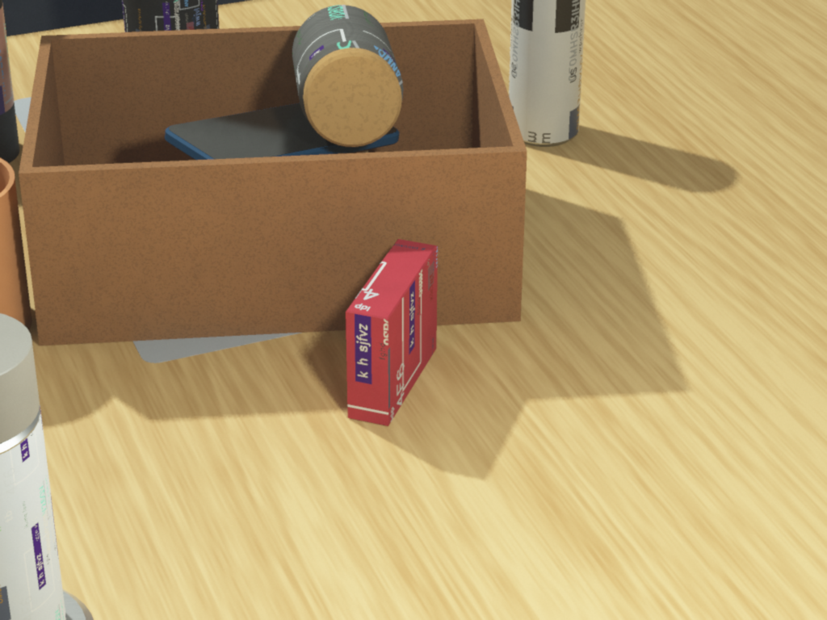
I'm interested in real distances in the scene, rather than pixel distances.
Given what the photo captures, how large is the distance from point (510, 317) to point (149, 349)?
0.226 metres

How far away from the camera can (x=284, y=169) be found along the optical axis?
3.713 ft

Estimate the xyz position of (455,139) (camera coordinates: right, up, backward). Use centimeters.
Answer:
(3.0, 12.1, -134.9)

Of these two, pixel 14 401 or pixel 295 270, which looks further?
pixel 295 270

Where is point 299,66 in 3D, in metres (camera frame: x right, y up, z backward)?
(-0.072, 0.154, -1.211)

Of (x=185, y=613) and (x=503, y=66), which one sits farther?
(x=503, y=66)

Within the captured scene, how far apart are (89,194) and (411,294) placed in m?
0.201

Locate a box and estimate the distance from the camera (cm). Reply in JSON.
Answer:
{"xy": [392, 332], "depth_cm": 108.0}

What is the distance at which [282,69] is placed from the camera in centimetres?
130.8

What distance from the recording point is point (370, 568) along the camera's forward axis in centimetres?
99.8

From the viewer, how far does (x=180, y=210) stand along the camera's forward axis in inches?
44.84

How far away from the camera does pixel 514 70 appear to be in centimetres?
139.0

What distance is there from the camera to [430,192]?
1.149m

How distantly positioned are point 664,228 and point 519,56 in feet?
0.573

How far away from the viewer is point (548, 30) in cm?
135.8

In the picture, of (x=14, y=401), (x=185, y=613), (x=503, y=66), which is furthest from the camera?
(x=503, y=66)

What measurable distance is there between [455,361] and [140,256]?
201 mm

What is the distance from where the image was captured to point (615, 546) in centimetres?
101.5
